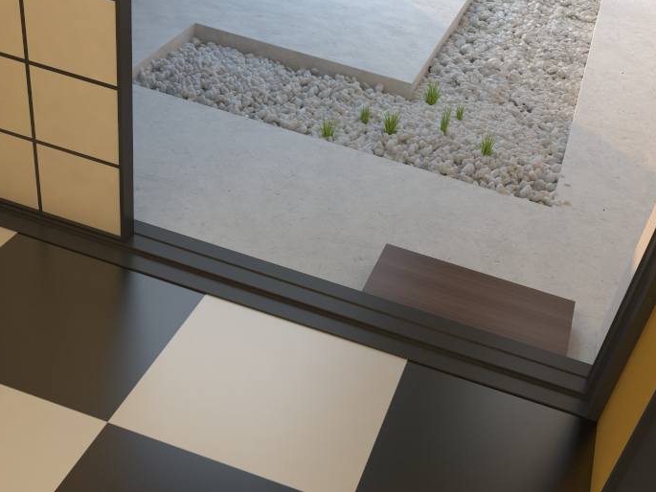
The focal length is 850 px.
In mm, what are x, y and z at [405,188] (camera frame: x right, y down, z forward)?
(330, -244, 3610)

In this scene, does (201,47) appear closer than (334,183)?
No

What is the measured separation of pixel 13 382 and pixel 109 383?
0.80 ft

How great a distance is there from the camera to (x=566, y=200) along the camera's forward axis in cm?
369

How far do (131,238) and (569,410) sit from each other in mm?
1491

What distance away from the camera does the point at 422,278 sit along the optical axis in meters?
2.93

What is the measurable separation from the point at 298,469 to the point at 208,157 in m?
1.78

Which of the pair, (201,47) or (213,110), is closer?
(213,110)

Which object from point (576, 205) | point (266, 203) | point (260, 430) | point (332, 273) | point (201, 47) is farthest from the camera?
point (201, 47)

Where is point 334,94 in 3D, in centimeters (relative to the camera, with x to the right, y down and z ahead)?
(3, -75, 424)

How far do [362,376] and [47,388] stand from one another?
0.87 metres

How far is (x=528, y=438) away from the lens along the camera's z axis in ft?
7.64

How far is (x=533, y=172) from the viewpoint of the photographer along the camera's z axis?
3.88 meters

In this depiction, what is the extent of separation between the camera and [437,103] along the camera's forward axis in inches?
171

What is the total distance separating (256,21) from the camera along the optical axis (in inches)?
185

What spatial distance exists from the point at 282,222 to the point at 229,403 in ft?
3.65

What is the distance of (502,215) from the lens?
139 inches

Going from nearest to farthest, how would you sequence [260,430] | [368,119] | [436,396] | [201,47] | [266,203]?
1. [260,430]
2. [436,396]
3. [266,203]
4. [368,119]
5. [201,47]

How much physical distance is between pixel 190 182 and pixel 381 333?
120cm

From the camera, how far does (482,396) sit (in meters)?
2.44

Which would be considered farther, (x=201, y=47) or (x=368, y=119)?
(x=201, y=47)

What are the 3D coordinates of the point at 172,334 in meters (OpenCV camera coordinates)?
(-0.45, 0.26, 2.48)

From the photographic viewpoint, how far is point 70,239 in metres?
2.78
